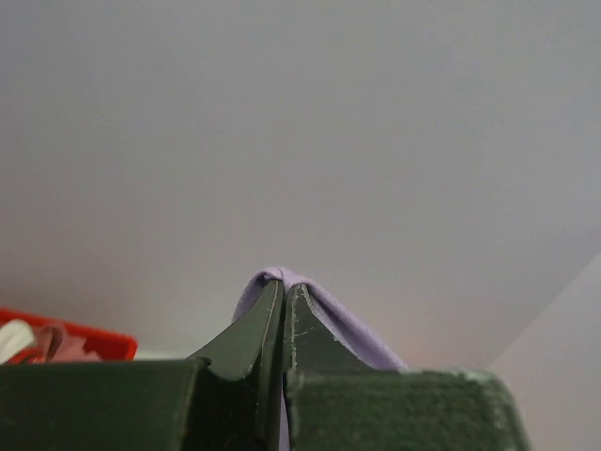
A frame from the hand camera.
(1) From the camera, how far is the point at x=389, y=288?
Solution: Approximately 0.738 metres
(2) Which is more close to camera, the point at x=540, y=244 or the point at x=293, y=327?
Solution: The point at x=293, y=327
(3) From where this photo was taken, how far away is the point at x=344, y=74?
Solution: Approximately 0.495 metres
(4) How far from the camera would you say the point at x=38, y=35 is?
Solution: Approximately 0.411 metres
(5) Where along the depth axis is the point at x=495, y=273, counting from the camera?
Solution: Approximately 0.776 metres
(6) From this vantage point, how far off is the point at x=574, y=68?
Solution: Approximately 0.558 metres
